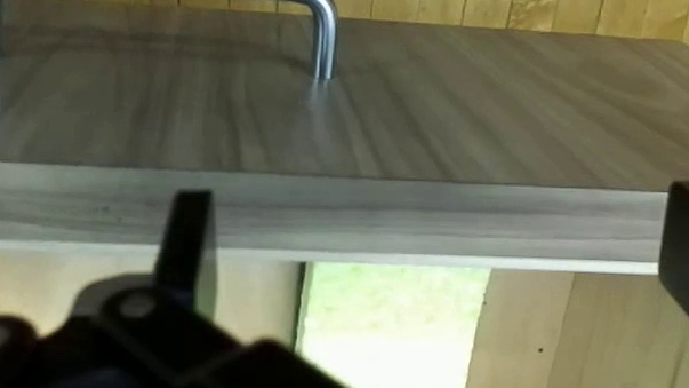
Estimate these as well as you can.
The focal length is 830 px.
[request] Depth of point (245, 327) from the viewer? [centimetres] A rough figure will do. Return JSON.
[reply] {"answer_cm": 34}
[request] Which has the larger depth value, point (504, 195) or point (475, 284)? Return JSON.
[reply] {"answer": "point (475, 284)"}
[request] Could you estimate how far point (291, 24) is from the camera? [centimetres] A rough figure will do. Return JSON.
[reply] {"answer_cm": 31}
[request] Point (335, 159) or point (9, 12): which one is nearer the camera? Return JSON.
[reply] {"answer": "point (335, 159)"}
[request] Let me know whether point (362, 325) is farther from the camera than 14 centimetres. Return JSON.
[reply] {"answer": true}
